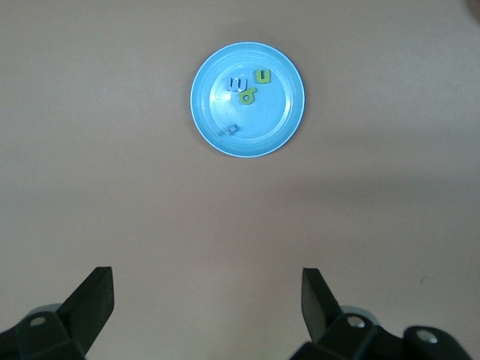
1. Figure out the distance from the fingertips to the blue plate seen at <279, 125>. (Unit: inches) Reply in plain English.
Something like 17.5 inches.
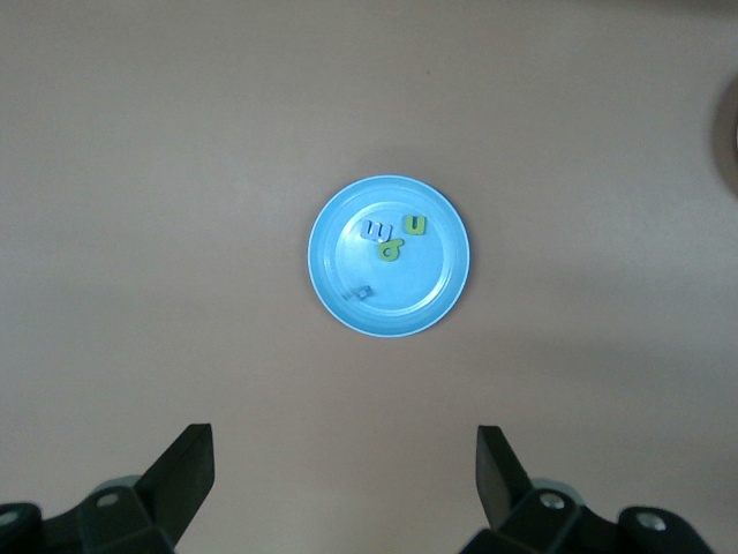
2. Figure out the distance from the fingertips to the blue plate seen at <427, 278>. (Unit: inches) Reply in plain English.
Something like 16.2 inches.
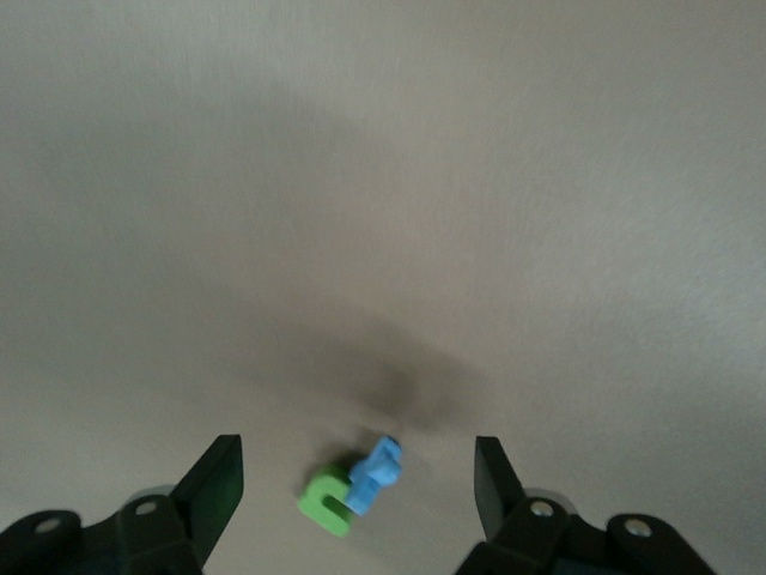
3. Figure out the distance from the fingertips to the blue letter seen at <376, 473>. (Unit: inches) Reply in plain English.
Something like 0.6 inches.
